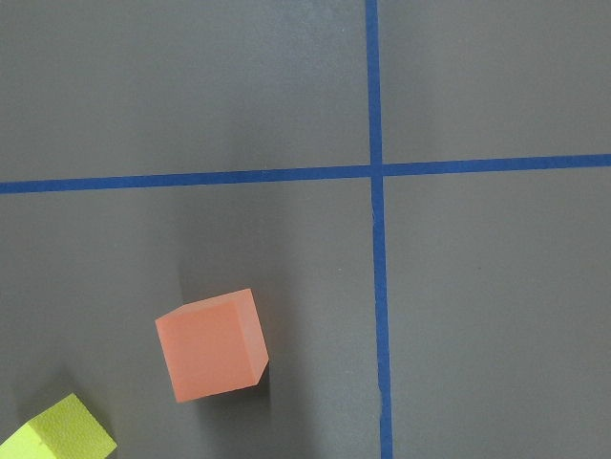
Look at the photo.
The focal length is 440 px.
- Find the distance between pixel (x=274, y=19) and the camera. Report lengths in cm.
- About 37.1 cm from the camera.
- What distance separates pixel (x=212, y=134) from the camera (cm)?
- That's 37.5 cm.
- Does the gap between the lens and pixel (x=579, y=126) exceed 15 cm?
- Yes
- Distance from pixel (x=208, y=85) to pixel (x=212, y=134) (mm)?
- Around 41 mm, point to point.
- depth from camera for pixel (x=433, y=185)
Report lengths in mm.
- I'd say 366 mm.
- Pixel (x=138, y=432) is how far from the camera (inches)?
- That's 15.0 in.
